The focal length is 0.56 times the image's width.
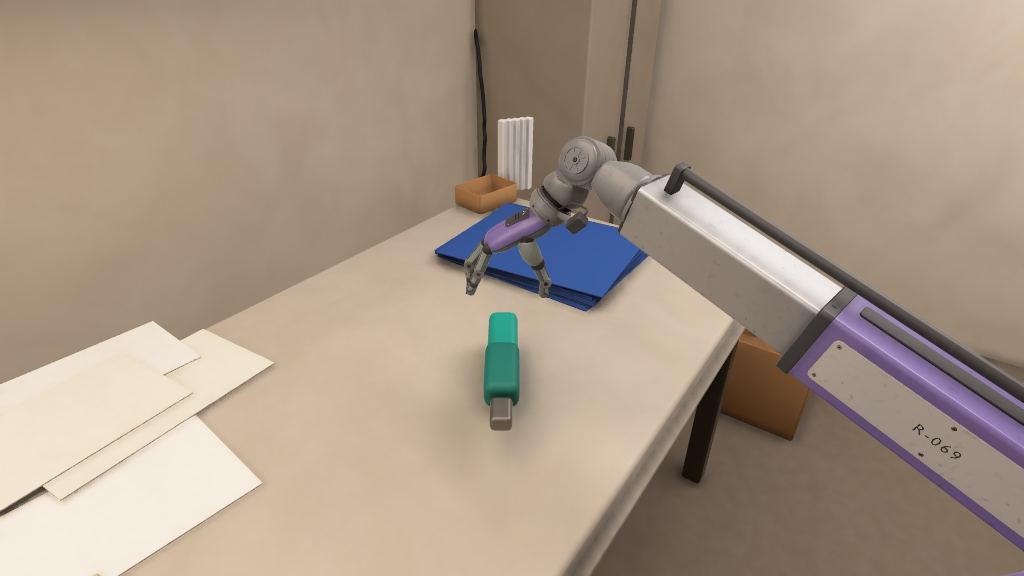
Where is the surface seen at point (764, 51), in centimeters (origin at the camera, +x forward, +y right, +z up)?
(241.7, 104.1, 97.5)

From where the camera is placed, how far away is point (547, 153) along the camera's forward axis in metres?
2.400

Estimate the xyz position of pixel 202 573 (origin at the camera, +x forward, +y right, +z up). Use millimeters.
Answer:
(757, -400, -369)

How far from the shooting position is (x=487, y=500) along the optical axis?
86.1 cm

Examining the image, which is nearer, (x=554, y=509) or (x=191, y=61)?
(x=554, y=509)

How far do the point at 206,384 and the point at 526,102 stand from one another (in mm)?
1699

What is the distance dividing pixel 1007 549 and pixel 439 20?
2.454m

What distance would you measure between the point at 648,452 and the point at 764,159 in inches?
79.88

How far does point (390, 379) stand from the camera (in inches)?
43.07

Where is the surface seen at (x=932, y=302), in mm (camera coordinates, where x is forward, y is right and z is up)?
(2447, 1755, -61)

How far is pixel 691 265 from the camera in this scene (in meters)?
0.716

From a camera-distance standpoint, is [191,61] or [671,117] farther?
[671,117]

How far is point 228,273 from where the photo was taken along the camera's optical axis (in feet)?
5.806

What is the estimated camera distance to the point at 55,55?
1.266 m

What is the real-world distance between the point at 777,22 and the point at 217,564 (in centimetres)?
257.4

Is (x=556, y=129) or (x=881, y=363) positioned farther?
(x=556, y=129)

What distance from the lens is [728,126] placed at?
2623 mm

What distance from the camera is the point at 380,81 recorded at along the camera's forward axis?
6.661 feet

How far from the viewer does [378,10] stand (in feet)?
6.341

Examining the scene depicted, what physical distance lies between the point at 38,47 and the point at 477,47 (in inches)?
57.69

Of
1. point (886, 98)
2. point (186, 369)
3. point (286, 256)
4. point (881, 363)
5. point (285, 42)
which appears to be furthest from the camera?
point (886, 98)

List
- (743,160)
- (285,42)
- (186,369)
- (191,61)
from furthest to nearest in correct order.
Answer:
(743,160)
(285,42)
(191,61)
(186,369)

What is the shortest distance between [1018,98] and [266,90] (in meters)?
2.487
